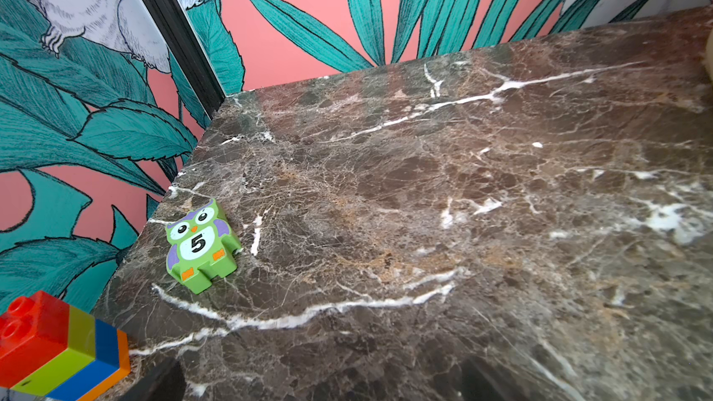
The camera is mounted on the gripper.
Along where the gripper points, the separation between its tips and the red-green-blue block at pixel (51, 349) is 1.8 inches.
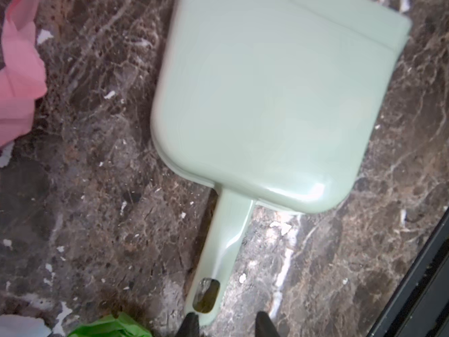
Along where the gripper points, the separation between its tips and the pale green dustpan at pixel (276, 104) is 2.2 inches.
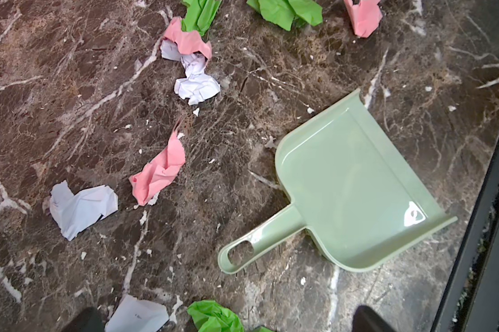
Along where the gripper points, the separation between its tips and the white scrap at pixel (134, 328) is 3.8 inches.
